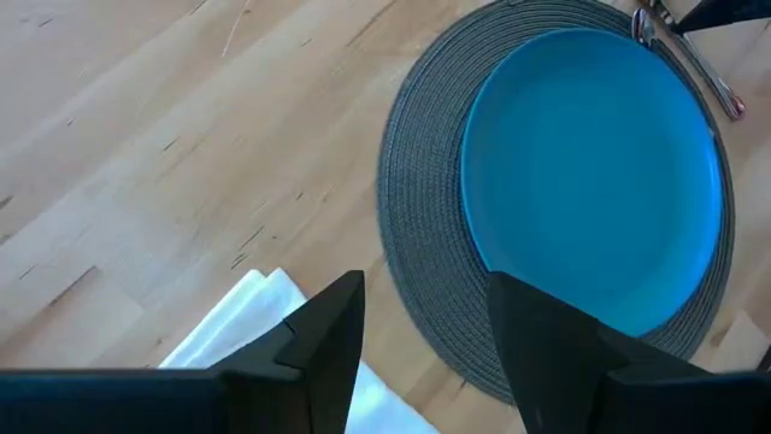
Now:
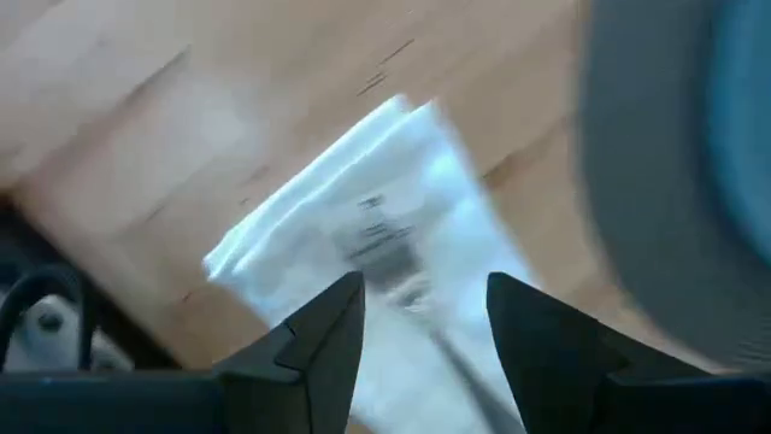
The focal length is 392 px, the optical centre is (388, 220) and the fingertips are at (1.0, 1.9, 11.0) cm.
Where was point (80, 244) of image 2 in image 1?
out of view
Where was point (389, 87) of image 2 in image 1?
[251, 262]
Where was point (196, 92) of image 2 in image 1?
[105, 296]
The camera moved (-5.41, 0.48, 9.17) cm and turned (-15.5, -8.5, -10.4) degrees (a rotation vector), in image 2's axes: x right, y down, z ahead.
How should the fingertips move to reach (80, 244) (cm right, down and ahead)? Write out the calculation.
Match in image 1: out of view, so can't triangulate
Depth by eye ≈ 19.7 cm
Right of the camera ≈ -15.8 cm
Down from the camera ≈ 1.2 cm
Offset = (right, down, depth) - fingertips = (-15.8, 1.2, 19.7) - (1.0, 1.9, 11.0) = (-16.8, -0.7, 8.7) cm
Between the fingers? no
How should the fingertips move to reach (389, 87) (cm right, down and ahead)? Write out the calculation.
Match in image 1: (251, 262)
Lens distortion: small
Corrected for the turn = (251, 262) rotated by (15.5, 8.5, 10.4) degrees = (316, 136)
Shift in x = 316 - 389 = -73 px
Pixels from centre = 316 - 388 = -72 px
Depth = (focal length · move right - pixels from centre · move ahead) / shift = (392 · (-5.41) - (-72) · 9.17) / (-73) = (-2120.72 - (-660.24)) / (-73) = -1460.48 / (-73) = 20.0 cm
Right of the camera = (x - centre x) · depth / focal length = (389 - 388) · 20.0 / 392 = 0.1 cm
Down from the camera = (y - centre y) · depth / focal length = (87 - 220) · 20.0 / 392 = -6.8 cm
Offset = (right, down, depth) - fingertips = (0.1, -6.8, 20.0) - (1.0, 1.9, 11.0) = (-0.9, -8.7, 9.0) cm
Between the fingers? no
